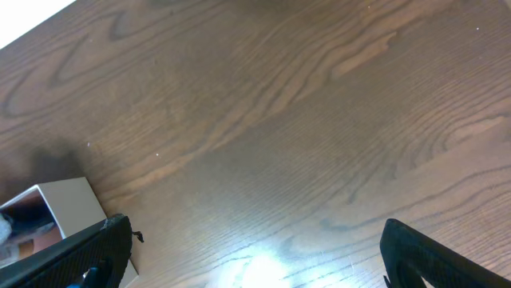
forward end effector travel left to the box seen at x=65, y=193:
9.5 inches
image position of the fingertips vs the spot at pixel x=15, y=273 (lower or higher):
higher
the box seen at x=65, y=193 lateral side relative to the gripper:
left
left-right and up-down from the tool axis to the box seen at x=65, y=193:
left: 11.1 inches / down: 6.1 inches
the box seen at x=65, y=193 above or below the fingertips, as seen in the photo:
above
